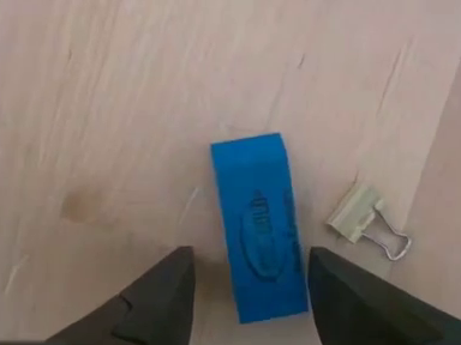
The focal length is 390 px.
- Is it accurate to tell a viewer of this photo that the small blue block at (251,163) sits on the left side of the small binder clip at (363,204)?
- Yes.
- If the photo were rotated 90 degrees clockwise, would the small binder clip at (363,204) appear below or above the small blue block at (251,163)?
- Below.
